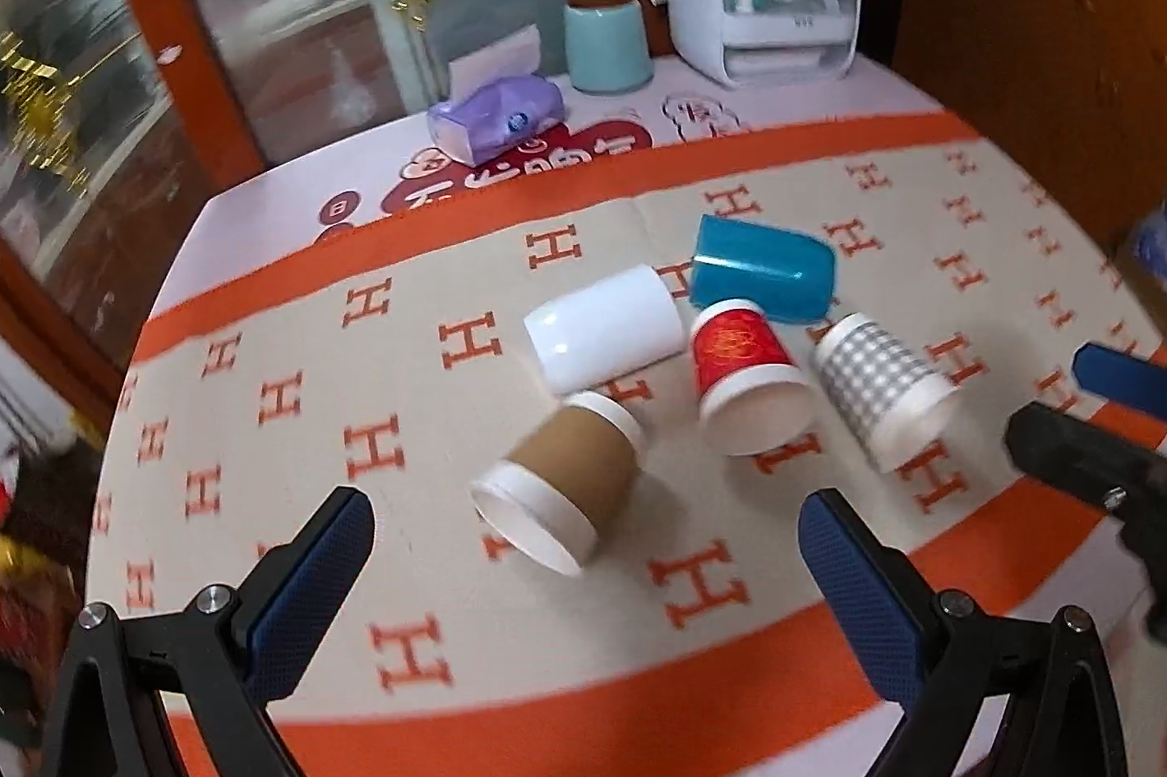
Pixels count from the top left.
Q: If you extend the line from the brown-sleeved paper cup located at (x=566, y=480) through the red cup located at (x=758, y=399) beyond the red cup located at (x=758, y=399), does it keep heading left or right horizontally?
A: right
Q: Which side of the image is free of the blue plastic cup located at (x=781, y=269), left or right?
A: left
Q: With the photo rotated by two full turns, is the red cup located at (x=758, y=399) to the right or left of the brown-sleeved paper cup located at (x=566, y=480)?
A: right
